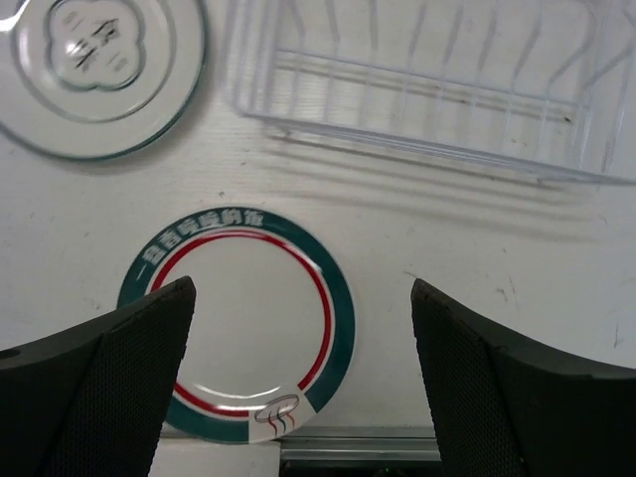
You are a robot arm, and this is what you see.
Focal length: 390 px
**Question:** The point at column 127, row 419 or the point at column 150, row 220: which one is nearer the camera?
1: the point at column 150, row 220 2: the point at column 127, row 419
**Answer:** 2

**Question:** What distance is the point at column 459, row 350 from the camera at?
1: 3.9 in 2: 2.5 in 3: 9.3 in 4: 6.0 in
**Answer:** 1

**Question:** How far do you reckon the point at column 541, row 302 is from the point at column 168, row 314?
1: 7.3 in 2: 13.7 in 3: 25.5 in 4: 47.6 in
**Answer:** 2

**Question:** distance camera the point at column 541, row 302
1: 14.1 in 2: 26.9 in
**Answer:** 1

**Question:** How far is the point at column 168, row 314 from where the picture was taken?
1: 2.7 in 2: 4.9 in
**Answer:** 2

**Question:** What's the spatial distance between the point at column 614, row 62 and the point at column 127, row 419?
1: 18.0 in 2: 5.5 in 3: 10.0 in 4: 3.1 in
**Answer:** 1

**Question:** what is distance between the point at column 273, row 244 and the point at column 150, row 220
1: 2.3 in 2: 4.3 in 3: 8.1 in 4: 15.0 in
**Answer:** 2

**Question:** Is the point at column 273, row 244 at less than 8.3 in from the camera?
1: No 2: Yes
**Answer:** 1

